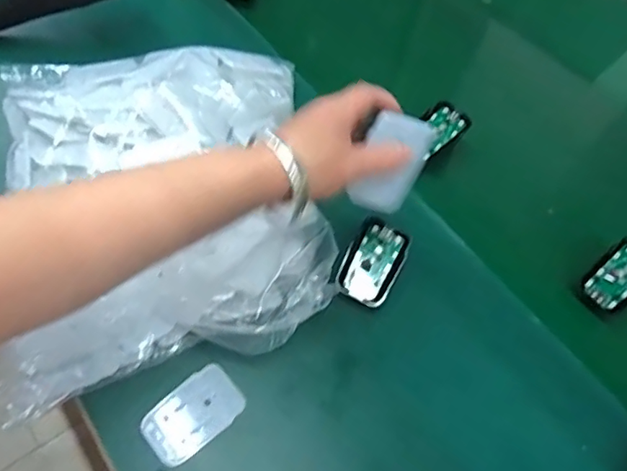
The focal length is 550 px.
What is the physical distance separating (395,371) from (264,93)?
0.270 meters

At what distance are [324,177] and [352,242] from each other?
13.3 centimetres

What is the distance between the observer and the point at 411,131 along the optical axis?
1.283 feet

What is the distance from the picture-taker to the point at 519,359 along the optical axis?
1.549 ft

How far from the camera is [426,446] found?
435 mm

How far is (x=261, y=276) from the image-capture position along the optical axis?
1.485ft

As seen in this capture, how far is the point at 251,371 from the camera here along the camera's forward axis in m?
0.431

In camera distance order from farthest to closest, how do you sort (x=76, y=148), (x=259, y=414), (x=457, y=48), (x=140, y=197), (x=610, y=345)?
(x=457, y=48) → (x=610, y=345) → (x=76, y=148) → (x=259, y=414) → (x=140, y=197)

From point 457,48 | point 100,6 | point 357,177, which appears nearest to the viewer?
point 357,177

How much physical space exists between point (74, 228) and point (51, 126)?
23.1cm

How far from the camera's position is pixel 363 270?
0.468m

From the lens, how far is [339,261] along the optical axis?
18.44 inches

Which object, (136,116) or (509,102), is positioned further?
(509,102)

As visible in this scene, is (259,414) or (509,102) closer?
(259,414)

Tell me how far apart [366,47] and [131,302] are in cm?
96.5

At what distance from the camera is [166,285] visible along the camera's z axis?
1.420 ft

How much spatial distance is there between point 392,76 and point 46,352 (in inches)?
39.60

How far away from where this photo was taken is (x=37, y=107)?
481 mm

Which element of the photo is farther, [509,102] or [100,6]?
[509,102]

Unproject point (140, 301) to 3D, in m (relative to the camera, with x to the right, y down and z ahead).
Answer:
(-0.136, 0.051, 0.424)

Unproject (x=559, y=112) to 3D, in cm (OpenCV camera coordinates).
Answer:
(54.1, -27.1, 121.3)

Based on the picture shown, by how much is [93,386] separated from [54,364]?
32mm

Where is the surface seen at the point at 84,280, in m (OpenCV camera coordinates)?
(-0.131, 0.025, 0.308)
